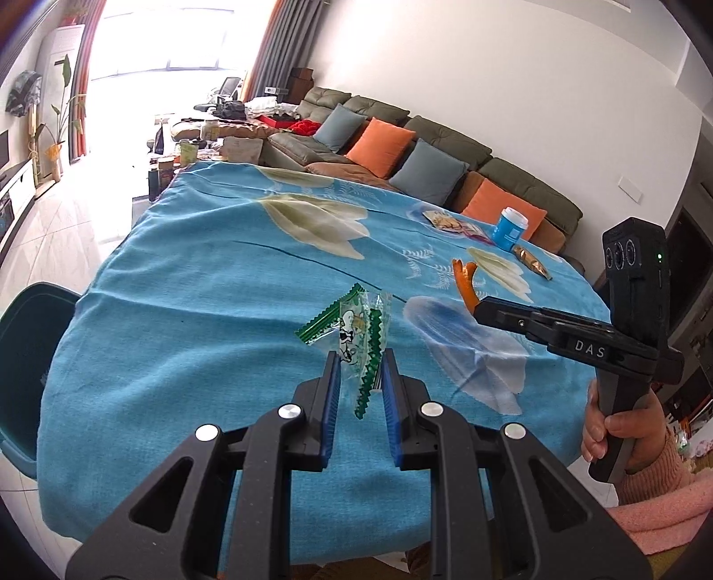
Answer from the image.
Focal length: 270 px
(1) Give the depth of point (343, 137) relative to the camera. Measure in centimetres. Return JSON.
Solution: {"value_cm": 178.4}
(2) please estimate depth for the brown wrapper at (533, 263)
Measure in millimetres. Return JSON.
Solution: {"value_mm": 422}
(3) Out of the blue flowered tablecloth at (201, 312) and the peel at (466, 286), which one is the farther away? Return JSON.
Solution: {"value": "peel"}
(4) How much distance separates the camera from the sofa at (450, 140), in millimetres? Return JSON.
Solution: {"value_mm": 1464}
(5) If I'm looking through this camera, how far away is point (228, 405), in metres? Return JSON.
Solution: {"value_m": 0.114}
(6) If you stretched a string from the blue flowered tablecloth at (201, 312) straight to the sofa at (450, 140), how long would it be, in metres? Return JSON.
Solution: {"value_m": 1.740}
